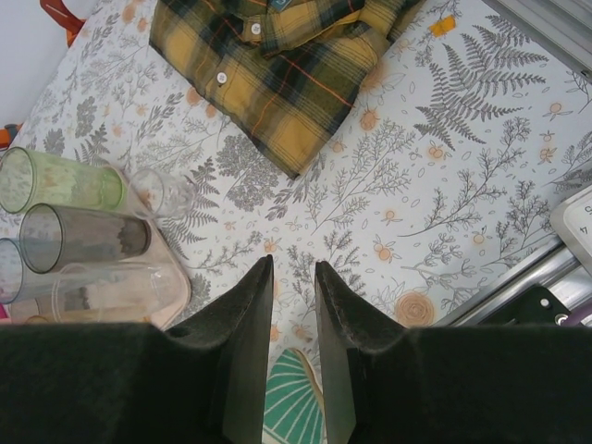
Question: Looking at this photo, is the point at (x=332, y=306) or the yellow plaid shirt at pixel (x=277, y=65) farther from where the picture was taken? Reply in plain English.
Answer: The yellow plaid shirt at pixel (x=277, y=65), I'd say.

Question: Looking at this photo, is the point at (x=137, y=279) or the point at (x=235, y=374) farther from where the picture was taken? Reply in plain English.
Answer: The point at (x=137, y=279), I'd say.

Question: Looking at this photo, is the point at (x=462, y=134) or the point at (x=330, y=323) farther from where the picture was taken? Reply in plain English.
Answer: The point at (x=462, y=134), I'd say.

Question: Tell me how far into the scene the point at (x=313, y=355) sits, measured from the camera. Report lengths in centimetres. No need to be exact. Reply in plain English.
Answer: Somewhere near 42 centimetres.

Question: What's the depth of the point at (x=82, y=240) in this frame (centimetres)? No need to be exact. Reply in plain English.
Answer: That's 43 centimetres.

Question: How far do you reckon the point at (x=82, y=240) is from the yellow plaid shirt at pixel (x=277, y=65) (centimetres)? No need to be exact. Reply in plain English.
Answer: Roughly 31 centimetres in a straight line.

